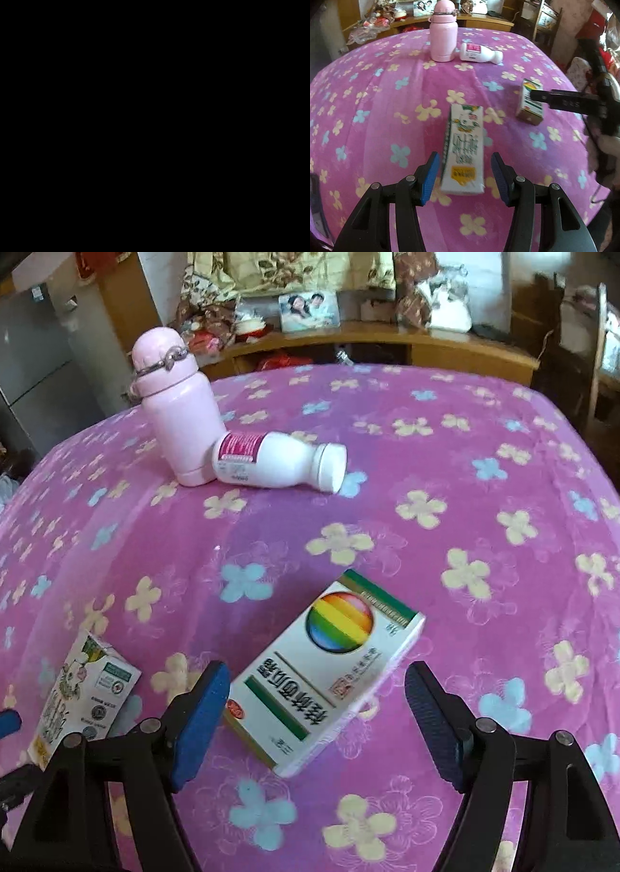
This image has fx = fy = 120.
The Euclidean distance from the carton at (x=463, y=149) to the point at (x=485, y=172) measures 55 millimetres.
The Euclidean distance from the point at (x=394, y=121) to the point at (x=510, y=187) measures 204 millimetres.
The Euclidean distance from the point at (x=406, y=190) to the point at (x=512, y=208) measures 152 millimetres.
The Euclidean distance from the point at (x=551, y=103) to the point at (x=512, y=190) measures 127 millimetres.
